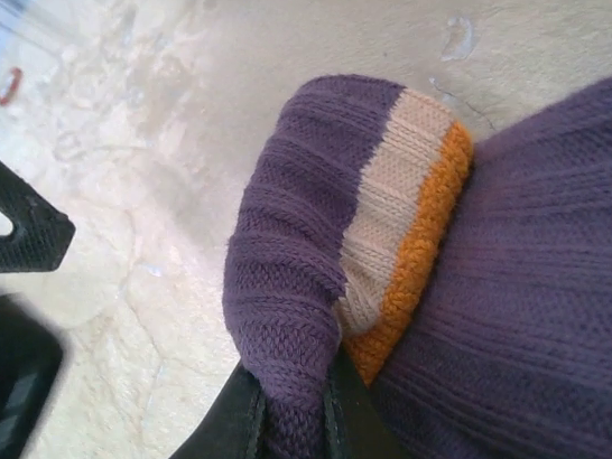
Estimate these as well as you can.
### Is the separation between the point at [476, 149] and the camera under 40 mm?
No

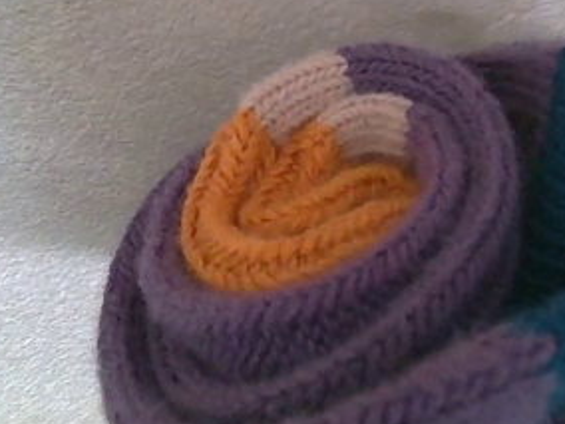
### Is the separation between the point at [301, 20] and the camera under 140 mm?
Yes

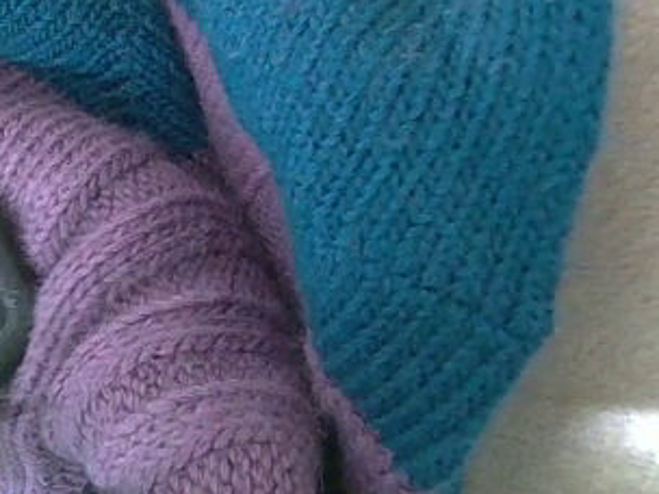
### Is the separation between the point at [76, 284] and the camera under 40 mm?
No

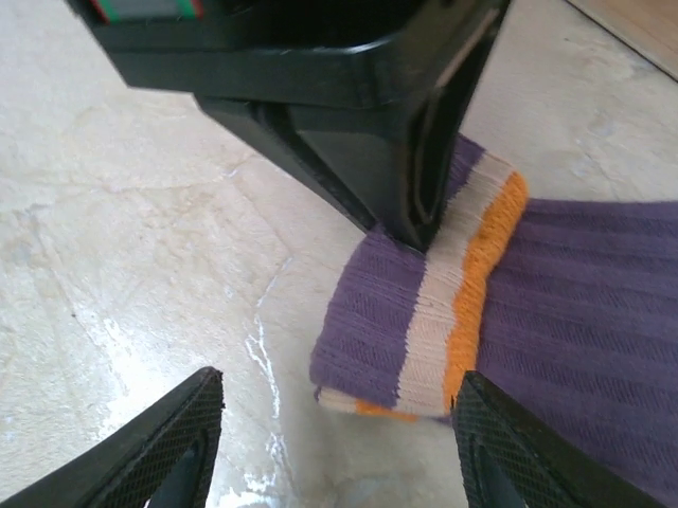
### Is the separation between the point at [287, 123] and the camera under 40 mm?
No

